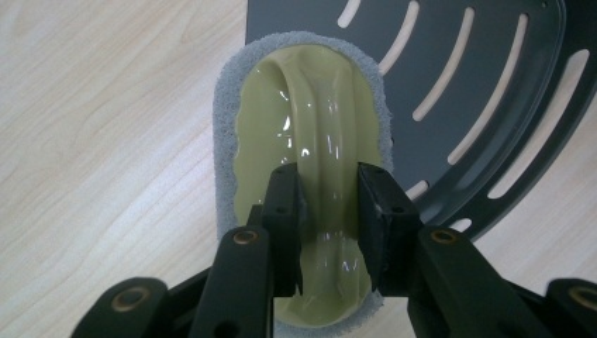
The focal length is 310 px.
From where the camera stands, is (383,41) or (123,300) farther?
(383,41)

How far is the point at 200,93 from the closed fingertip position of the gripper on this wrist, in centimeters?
12.2

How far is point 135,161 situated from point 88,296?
0.308 feet

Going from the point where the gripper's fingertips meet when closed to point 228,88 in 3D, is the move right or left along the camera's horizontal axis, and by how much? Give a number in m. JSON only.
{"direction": "left", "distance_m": 0.036}

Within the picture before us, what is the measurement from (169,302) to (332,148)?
6.2 centimetres

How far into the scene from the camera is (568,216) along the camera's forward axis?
22.7cm

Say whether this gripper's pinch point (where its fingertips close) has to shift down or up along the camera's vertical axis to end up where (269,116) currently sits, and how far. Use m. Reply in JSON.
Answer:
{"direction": "up", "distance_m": 0.024}

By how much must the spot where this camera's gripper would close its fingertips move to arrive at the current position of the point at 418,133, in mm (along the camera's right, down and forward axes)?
(74, -31, 98)

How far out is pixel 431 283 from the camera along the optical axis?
0.06m

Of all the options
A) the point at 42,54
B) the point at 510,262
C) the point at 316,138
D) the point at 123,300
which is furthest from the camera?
the point at 510,262

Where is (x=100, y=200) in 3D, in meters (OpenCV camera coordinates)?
(-0.125, 0.021, 0.193)

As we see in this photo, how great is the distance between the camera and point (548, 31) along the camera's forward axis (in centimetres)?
21.2

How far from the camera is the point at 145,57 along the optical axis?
18.9 centimetres

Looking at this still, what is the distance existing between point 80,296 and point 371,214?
207mm

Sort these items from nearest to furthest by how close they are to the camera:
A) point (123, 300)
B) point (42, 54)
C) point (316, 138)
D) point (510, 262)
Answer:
point (123, 300) → point (316, 138) → point (42, 54) → point (510, 262)

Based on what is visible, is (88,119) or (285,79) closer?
(285,79)

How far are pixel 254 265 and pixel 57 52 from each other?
0.671ft

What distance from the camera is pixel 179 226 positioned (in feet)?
0.65

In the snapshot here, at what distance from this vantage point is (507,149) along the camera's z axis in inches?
8.45

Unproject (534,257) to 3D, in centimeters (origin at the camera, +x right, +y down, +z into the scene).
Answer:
(17.7, 6.6, 22.6)

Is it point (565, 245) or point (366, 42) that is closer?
point (366, 42)

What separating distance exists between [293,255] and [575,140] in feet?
0.84

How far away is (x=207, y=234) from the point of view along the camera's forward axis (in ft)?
0.66

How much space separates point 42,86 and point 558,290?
252mm

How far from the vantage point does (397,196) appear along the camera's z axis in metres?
0.08

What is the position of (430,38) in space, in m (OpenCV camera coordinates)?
(0.091, -0.089, 0.207)

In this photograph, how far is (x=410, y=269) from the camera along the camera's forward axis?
0.08 metres
